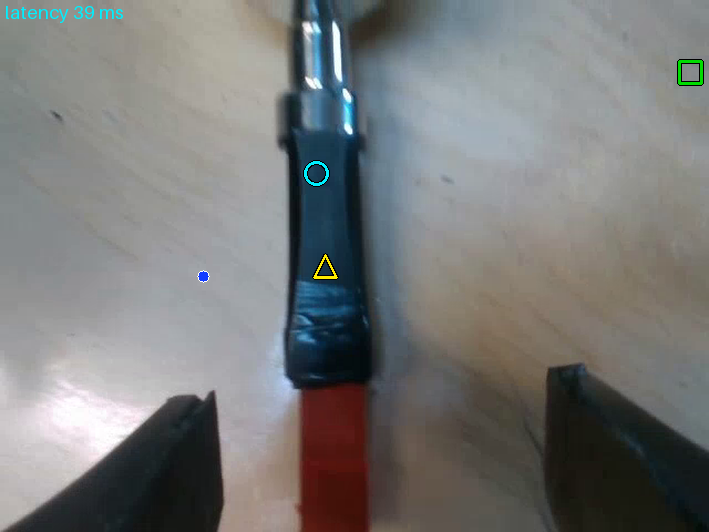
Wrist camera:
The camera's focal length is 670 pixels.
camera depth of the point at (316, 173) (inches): 7.3
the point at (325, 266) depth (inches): 7.4
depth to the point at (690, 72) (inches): 8.8
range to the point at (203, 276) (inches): 8.6
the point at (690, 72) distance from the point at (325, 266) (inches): 5.5
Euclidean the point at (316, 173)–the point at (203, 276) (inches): 2.3
